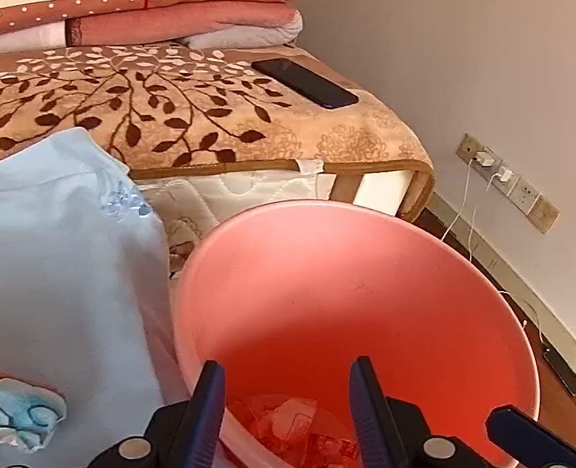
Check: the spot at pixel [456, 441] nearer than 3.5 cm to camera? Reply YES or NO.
NO.
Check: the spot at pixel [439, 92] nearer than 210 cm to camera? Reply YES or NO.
YES.
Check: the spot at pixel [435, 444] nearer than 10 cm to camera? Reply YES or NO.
YES.
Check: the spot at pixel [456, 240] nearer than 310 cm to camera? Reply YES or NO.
YES.
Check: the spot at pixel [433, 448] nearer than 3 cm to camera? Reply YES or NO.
NO.
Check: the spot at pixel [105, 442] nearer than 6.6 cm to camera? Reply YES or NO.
NO.
